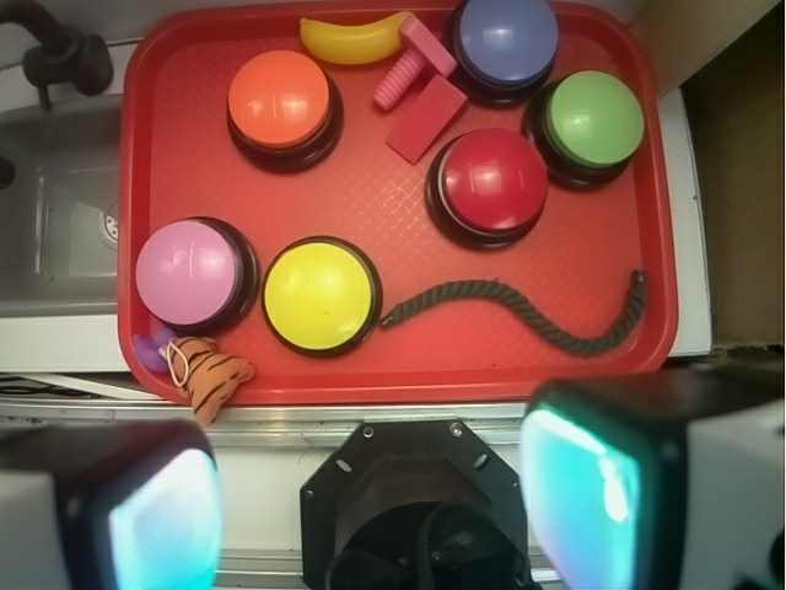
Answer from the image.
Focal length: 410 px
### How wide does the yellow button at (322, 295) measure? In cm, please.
Approximately 8.2 centimetres

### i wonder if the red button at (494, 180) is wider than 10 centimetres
No

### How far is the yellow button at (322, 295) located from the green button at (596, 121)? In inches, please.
Approximately 8.9 inches

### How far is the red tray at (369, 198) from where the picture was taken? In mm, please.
Approximately 303 millimetres

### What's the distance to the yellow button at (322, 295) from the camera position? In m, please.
Approximately 0.264 metres

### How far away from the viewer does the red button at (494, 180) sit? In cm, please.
Approximately 27.1 centimetres

